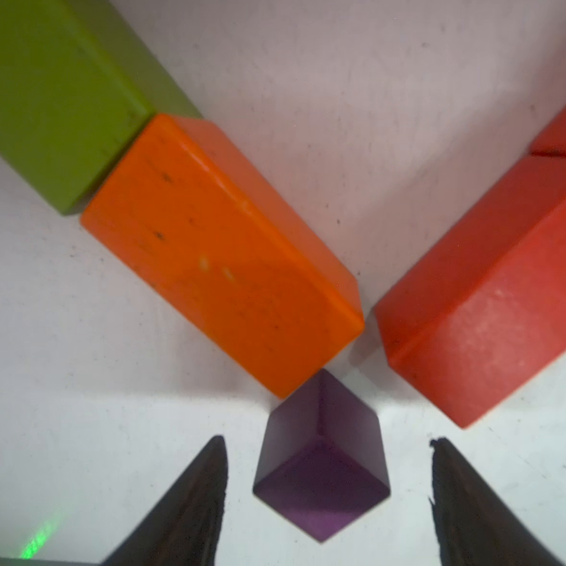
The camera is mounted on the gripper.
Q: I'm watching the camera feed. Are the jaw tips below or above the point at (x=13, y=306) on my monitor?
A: below
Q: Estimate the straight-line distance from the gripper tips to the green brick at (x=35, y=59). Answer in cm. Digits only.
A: 10.7
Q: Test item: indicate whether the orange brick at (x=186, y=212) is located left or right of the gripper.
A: left
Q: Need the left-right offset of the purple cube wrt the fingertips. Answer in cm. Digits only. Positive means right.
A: -0.1
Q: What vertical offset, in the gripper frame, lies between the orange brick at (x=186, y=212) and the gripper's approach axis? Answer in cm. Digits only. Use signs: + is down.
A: -6.8
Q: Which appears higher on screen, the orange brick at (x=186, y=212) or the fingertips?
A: the orange brick at (x=186, y=212)
